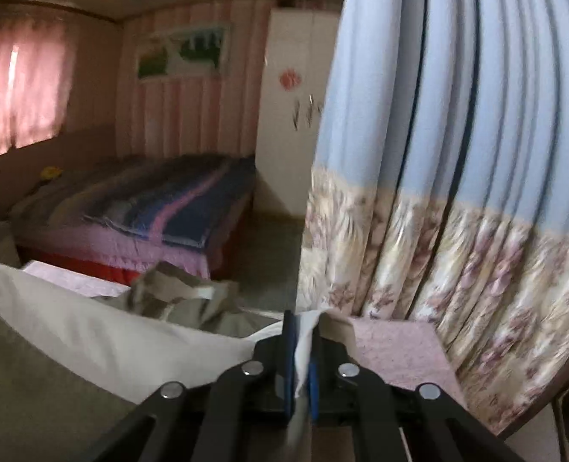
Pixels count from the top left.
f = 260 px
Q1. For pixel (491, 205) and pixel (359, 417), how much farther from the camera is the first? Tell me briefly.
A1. Measured from the camera, pixel (491, 205) sits behind pixel (359, 417) by 27.8 centimeters.

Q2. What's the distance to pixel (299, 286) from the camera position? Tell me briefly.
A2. From where the picture was taken, pixel (299, 286) is about 55.2 centimeters away.

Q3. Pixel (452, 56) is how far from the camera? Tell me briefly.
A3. Looking through the camera, pixel (452, 56) is about 25.5 centimeters away.

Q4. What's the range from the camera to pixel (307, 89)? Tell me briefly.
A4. From the lens, pixel (307, 89) is about 213.9 centimeters away.

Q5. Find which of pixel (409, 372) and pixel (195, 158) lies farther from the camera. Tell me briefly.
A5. Of pixel (409, 372) and pixel (195, 158), the more remote from the camera is pixel (195, 158).

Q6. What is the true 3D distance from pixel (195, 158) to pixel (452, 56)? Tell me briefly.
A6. Measured in 3D, the distance from pixel (195, 158) to pixel (452, 56) is 270.7 centimeters.

